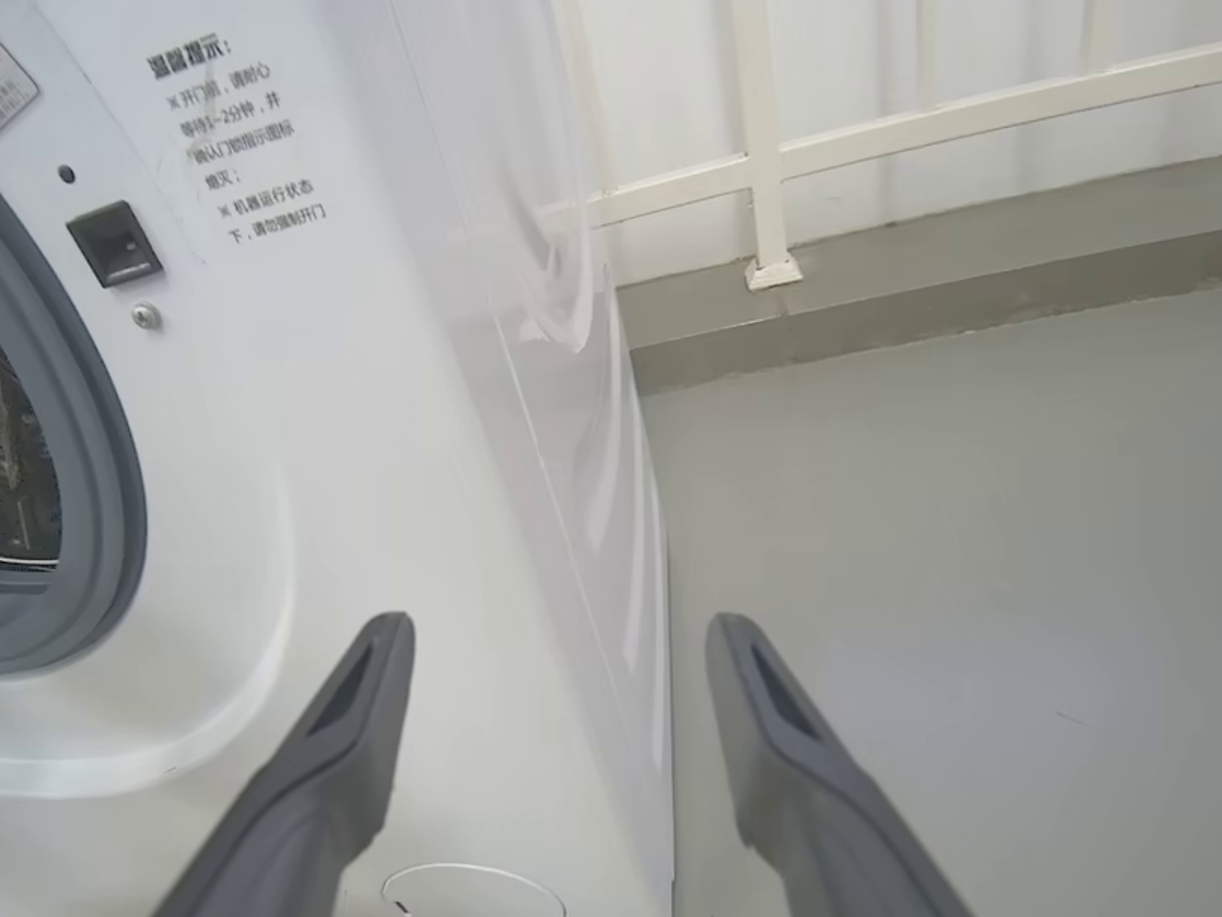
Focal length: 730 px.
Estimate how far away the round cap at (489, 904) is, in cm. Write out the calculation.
True span ≈ 10.4 cm
Edge pixels: (383, 893), (564, 913)
Apparent span = √((564 − 383)² + (913 − 893)²) = 182 px
Depth = focal length × true span / apparent span = 730 × 10.4 / 182 = 41.7 cm
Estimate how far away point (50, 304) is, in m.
0.234
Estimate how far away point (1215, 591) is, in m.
0.536
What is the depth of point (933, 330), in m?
0.897
